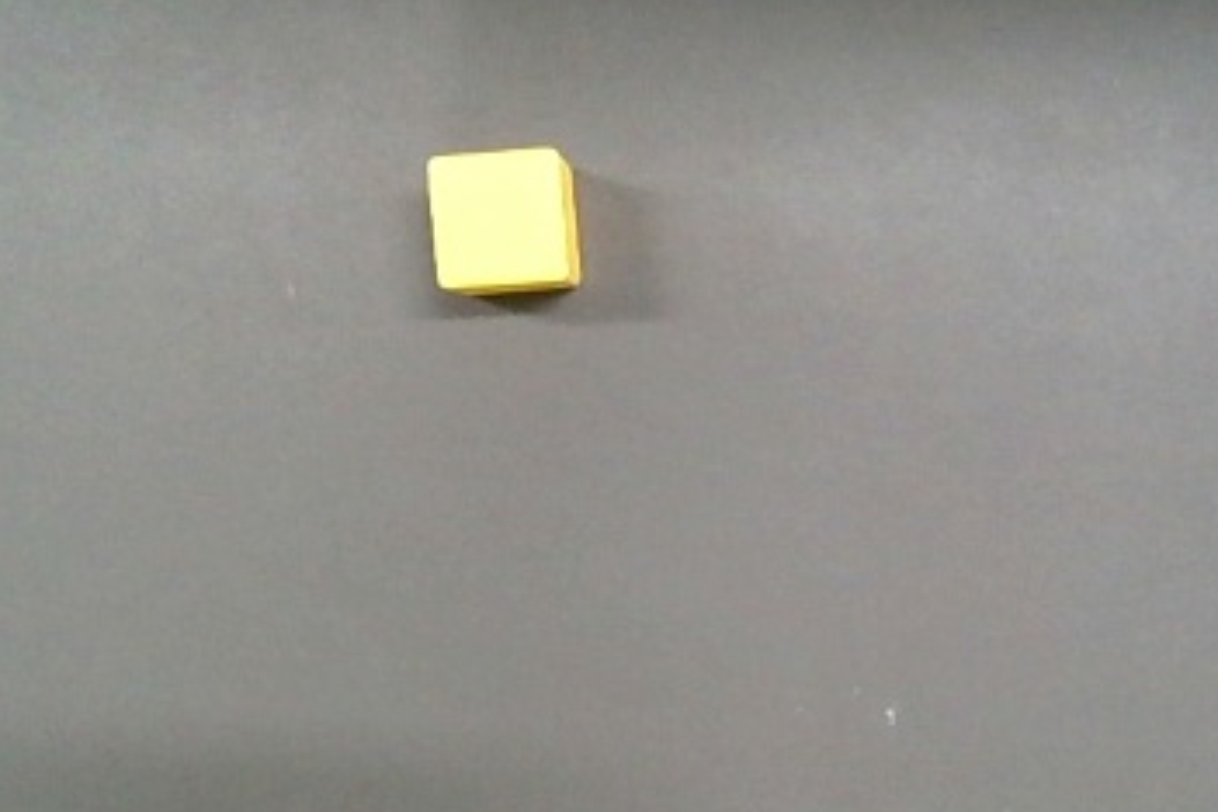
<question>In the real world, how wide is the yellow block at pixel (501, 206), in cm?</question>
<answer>Something like 5.2 centimetres.</answer>
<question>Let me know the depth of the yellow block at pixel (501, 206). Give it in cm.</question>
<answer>Close to 50.4 centimetres.</answer>
